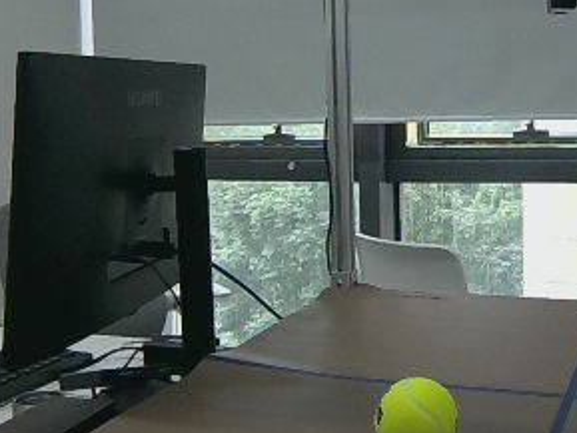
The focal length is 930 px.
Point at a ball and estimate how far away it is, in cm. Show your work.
Location: (414, 422)
Edges: (376, 419), (456, 419)
Size in the image = 456 − 376 = 80 px
Real size ≈ 6.4 cm
Depth = focal length × real size / size in the image = 930 × 6.4 / 80 = 74.4 cm
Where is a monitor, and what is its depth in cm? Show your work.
Location: (108, 200)
Edges: (108, 58), (108, 330)
Size in the image = 330 − 58 = 272 px
Real size ≈ 31.6 cm
Depth = focal length × real size / size in the image = 930 × 31.6 / 272 = 108.0 cm
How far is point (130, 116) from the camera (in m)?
1.133
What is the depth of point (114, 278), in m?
1.094
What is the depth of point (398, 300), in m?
1.287
